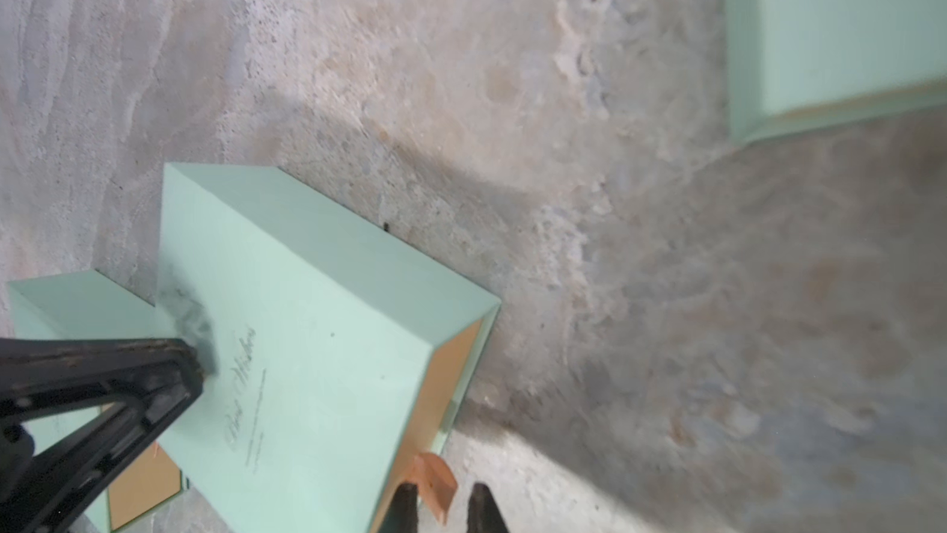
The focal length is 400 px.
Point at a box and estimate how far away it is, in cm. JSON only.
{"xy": [337, 332], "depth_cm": 9.0}
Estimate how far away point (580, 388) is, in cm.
10.0
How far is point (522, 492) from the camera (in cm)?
11.3
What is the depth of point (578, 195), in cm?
9.4
